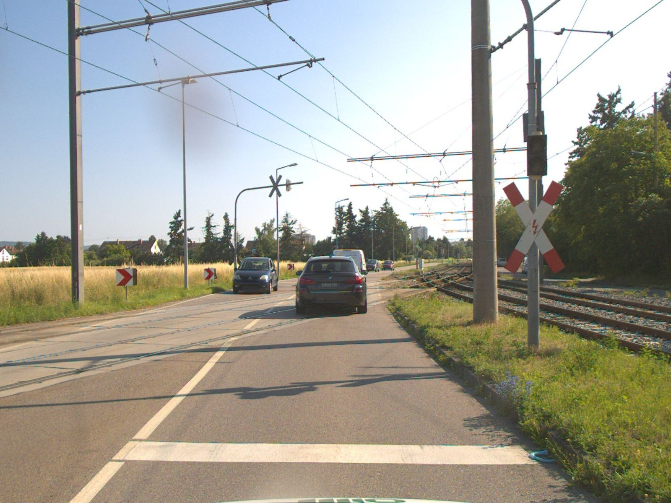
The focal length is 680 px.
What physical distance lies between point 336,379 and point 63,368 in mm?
3555

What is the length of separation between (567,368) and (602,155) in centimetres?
3991

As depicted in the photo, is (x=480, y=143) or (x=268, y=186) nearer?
(x=480, y=143)

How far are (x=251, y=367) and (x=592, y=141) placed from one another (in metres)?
42.6

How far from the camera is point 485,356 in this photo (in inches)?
334

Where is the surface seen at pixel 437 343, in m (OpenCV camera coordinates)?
(1.62, 1.39, 10.77)

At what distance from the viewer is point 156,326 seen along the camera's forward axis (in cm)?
1423

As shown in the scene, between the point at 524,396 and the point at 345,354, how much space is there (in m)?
4.13

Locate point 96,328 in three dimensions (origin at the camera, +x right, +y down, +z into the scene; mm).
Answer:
(-4984, 1534, 13987)

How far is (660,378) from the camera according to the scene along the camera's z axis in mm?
6967

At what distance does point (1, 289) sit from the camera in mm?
17636

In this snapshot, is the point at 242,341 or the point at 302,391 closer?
the point at 302,391

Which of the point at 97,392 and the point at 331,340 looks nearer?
the point at 97,392

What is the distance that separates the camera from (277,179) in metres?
38.8

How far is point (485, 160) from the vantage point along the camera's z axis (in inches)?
515

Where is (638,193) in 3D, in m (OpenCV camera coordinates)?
(19.09, -3.53, 43.32)

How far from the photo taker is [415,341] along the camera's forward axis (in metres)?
11.9

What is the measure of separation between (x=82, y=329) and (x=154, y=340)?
3.45m

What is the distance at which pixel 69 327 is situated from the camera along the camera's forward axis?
14.6 meters

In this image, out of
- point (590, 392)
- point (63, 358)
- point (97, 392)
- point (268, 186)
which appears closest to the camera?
point (590, 392)

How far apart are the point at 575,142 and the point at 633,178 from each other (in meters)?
38.2

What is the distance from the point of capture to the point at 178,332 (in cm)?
1303

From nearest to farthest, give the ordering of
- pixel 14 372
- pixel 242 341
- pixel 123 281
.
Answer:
pixel 14 372
pixel 242 341
pixel 123 281
